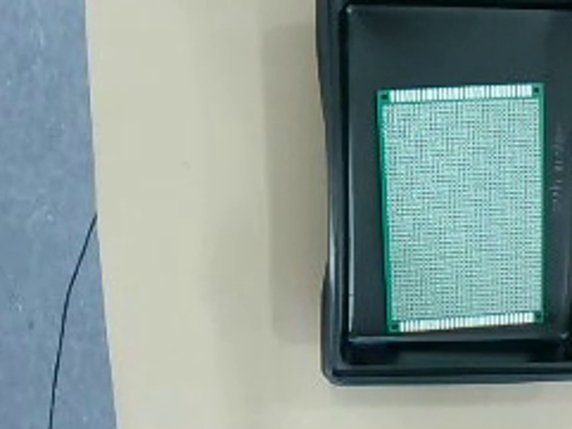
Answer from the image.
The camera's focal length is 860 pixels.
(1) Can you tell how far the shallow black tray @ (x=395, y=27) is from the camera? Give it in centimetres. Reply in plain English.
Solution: The depth of the shallow black tray @ (x=395, y=27) is 38.1 cm.
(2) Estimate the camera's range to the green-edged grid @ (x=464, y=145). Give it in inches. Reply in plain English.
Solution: The green-edged grid @ (x=464, y=145) is at a depth of 15.6 in.
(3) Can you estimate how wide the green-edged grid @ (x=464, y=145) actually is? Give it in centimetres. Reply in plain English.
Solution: Measured across, the green-edged grid @ (x=464, y=145) comes to 8.0 cm.
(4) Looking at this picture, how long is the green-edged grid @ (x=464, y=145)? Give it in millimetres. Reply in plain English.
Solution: The true length of the green-edged grid @ (x=464, y=145), not its pixel size, is 119 mm.
